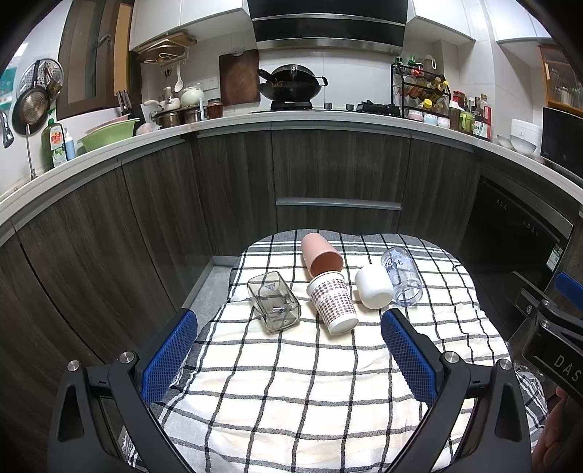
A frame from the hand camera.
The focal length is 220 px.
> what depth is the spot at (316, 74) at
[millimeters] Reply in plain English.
About 1080 millimetres.
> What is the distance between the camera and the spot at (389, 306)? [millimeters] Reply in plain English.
395 millimetres or so.
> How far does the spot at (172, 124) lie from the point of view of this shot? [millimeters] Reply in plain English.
Approximately 1152 millimetres.
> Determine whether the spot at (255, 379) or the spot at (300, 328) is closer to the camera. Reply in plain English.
The spot at (255, 379), by the look of it.
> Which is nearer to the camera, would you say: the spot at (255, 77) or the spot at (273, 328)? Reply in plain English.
The spot at (273, 328) is closest.
